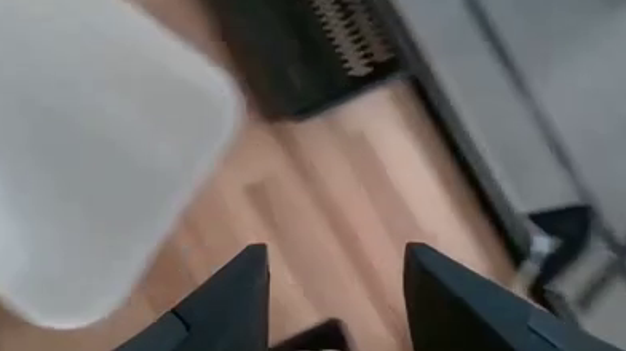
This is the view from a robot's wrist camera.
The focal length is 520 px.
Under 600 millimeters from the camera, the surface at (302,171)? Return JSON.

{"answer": true}

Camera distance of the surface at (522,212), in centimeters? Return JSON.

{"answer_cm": 45.7}

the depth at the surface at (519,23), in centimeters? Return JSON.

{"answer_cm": 197.9}

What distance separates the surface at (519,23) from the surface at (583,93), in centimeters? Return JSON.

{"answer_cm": 38.5}

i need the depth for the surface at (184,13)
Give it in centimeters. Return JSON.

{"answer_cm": 37.2}

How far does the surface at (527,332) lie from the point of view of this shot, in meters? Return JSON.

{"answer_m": 0.069}

